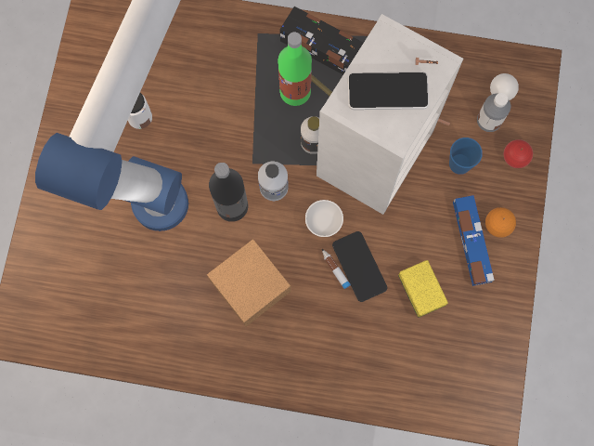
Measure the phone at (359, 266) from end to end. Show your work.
True size: about 15.2 cm
Edges: (345, 237), (373, 295)
Size in pixels = sqrt((373 - 345)^2 + (295 - 237)^2) = 64 px
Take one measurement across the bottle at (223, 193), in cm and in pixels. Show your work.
True size: about 7.0 cm
Edges: (213, 197), (243, 186)
Size in pixels = sqrt((243 - 213)^2 + (197 - 186)^2) = 32 px
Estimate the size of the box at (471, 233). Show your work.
True size: about 20.9 cm
Edges: (462, 196), (483, 283)
Size in pixels = sqrt((483 - 462)^2 + (283 - 196)^2) = 89 px
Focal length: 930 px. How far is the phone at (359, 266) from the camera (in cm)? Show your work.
Distance = focal length * true size / size in pixels = 930 * 15.2 / 64 = 220.9 cm
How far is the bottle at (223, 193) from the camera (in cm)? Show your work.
Distance = focal length * true size / size in pixels = 930 * 7.0 / 32 = 203.4 cm
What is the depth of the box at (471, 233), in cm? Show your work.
Distance = focal length * true size / size in pixels = 930 * 20.9 / 89 = 218.4 cm
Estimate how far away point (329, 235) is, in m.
2.17
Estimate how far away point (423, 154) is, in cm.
223.8
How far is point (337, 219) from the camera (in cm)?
219.2
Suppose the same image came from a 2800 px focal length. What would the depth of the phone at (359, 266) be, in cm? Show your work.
Distance = focal length * true size / size in pixels = 2800 * 15.2 / 64 = 665.0 cm
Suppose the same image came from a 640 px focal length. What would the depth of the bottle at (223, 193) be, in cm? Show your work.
Distance = focal length * true size / size in pixels = 640 * 7.0 / 32 = 140.0 cm
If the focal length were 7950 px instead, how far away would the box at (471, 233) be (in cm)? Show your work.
Distance = focal length * true size / size in pixels = 7950 * 20.9 / 89 = 1866.9 cm
